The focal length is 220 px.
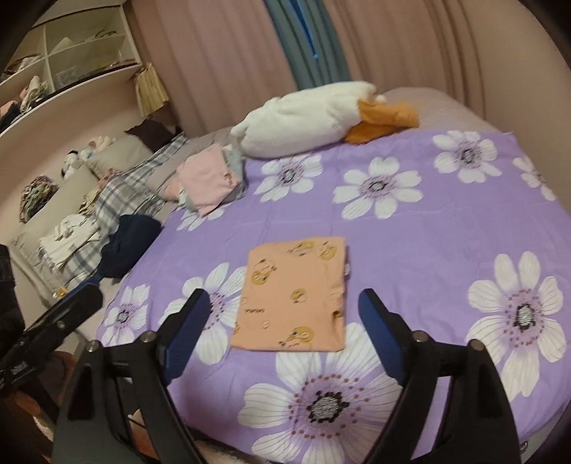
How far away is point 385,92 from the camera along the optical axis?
1058 millimetres

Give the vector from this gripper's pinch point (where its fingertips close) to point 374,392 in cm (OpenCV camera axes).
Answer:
(10.9, 16.1, 7.3)

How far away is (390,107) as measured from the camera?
54.9cm

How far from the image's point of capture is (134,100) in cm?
127.2

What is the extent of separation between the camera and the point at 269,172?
29.56 inches

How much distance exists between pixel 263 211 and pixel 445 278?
48.5cm

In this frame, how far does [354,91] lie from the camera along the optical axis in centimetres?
54.2

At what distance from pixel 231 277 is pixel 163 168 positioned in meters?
0.910

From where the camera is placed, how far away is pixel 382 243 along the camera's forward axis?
0.383 metres

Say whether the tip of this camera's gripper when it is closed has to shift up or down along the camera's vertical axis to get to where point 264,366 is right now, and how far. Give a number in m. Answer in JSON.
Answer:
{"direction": "down", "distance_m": 0.161}

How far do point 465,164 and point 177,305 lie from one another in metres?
0.857

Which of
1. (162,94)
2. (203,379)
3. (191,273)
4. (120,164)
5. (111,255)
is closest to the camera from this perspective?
(203,379)

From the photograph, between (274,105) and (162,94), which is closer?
(274,105)

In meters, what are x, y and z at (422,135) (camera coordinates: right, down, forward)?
(0.411, -0.296, 0.518)

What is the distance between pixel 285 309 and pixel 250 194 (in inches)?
19.41

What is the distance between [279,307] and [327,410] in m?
0.183

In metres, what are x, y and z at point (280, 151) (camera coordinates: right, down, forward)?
(-0.018, -0.276, 0.710)

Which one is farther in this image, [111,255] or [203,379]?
[111,255]

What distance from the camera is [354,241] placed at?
41.4 centimetres

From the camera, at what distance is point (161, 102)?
1256 millimetres

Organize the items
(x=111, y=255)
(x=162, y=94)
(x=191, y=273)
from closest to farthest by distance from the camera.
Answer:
(x=191, y=273) → (x=111, y=255) → (x=162, y=94)

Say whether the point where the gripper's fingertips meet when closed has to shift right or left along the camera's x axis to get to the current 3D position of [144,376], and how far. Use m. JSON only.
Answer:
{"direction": "left", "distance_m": 0.050}

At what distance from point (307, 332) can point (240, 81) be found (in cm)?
158.5

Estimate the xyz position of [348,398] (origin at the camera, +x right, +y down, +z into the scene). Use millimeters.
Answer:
(79, 207, 208)

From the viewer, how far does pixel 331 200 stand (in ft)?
1.786

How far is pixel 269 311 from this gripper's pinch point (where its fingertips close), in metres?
0.236

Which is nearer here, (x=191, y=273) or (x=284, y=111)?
(x=191, y=273)
